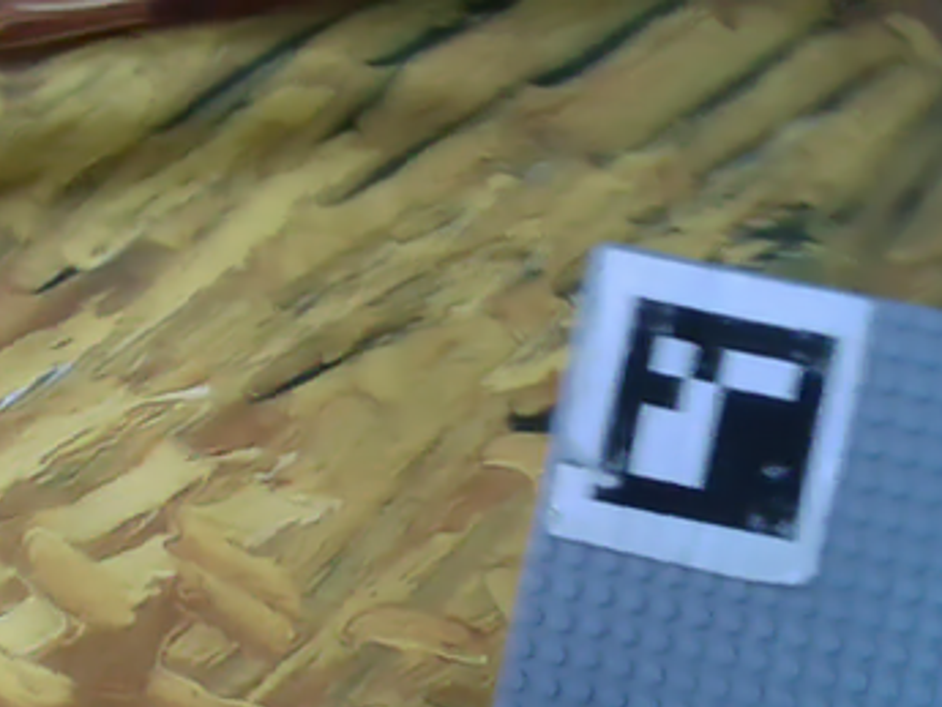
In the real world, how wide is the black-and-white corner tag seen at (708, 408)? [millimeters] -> 68 millimeters
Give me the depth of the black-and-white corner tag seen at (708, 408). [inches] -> 11.6 inches
